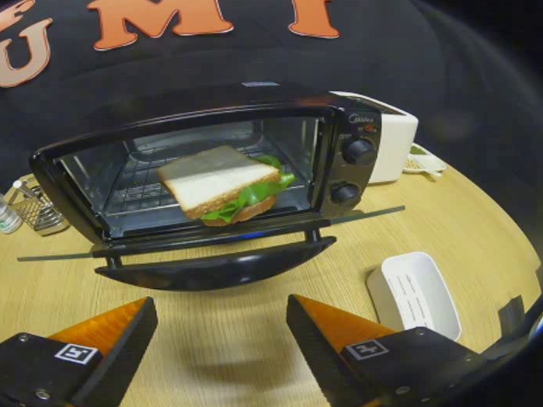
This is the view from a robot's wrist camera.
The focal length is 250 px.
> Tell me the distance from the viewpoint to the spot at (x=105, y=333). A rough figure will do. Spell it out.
eight centimetres
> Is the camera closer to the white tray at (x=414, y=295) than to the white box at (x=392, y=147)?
yes
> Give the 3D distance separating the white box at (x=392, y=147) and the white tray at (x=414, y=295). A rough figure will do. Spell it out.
twenty-six centimetres
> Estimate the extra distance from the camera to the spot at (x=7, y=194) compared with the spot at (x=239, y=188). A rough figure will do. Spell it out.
fifteen centimetres
